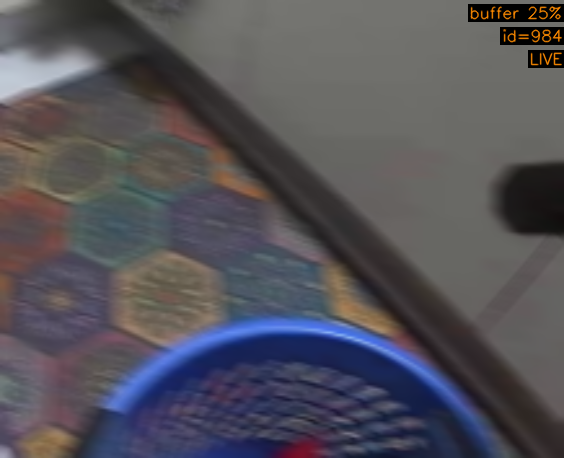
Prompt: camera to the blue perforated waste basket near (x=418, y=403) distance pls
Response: Approximately 31.1 centimetres

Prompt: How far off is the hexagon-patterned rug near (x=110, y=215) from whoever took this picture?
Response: Approximately 66.1 centimetres

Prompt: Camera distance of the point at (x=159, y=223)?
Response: Approximately 66.8 centimetres

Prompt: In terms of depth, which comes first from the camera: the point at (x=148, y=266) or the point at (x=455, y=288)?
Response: The point at (x=455, y=288)

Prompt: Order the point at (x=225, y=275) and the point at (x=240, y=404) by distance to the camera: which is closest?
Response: The point at (x=240, y=404)

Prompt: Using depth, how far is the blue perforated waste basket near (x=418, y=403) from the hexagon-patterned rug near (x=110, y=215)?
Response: Approximately 48.6 centimetres

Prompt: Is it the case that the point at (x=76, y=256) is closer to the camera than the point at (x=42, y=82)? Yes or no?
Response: Yes

